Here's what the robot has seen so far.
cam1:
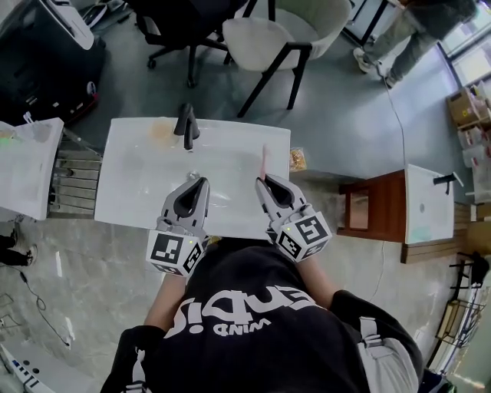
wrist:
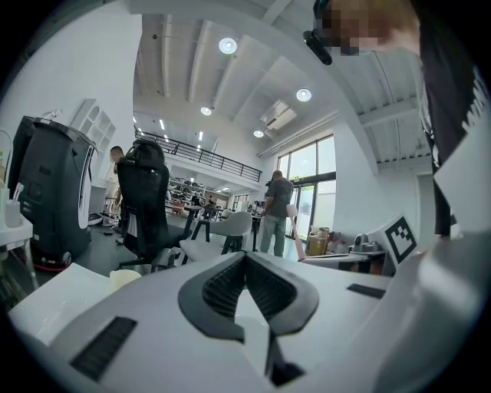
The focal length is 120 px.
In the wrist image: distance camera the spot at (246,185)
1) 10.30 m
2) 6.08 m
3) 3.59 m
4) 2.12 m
2)
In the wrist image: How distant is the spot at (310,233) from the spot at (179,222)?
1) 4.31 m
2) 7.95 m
1)
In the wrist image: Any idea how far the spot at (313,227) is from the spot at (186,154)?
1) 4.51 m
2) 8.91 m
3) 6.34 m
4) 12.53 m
3)
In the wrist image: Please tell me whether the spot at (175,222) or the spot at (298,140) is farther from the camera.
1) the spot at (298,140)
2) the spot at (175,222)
1)
